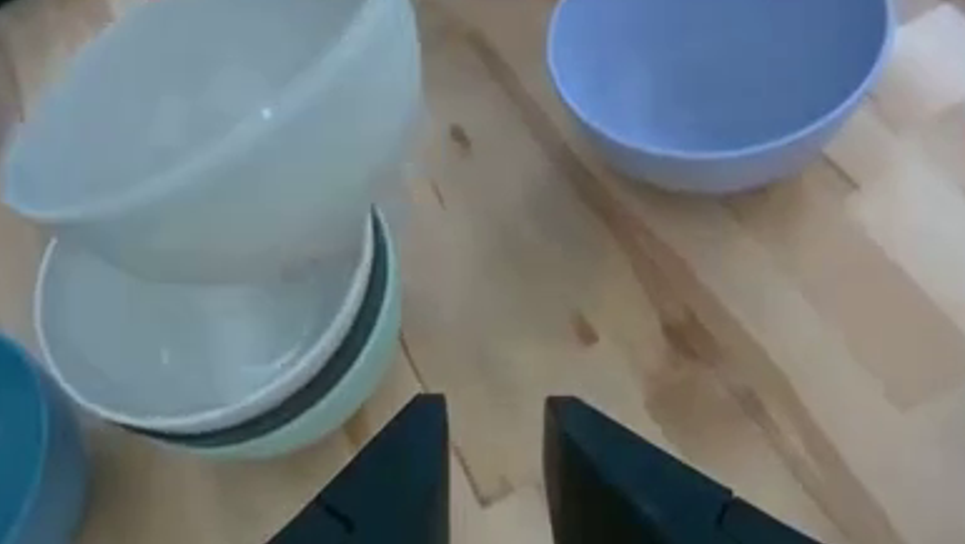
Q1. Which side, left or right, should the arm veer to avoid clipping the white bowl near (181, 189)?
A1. right

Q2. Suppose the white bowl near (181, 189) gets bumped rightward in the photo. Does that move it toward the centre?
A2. yes

